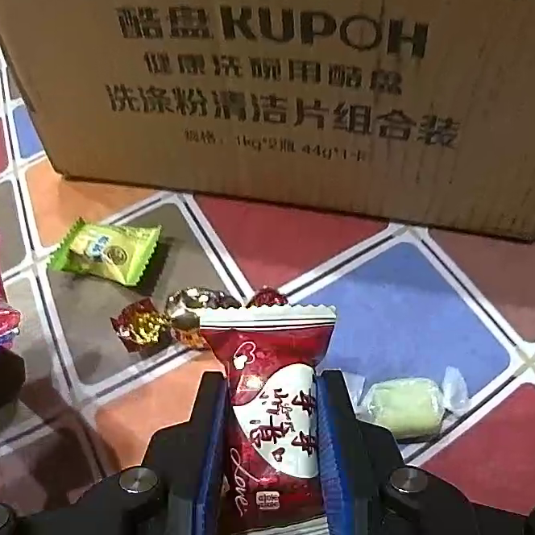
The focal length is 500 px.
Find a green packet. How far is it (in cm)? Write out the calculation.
Location: (106, 252)
Edges: (98, 277), (110, 224)
Size in the image = sqrt((110 - 98)^2 + (277 - 224)^2) = 54 px
Actual size ≈ 2.2 cm
Distance = focal length * actual size / size in the image = 500 * 2.2 / 54 = 20.4 cm
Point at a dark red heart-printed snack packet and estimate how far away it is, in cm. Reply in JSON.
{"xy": [267, 422], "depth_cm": 10.6}
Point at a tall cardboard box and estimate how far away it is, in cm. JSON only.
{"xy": [304, 18], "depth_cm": 13.7}
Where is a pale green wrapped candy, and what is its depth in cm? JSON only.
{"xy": [404, 407], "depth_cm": 14.7}
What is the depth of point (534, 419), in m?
0.149
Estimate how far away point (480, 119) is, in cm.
14.9
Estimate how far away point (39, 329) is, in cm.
18.6
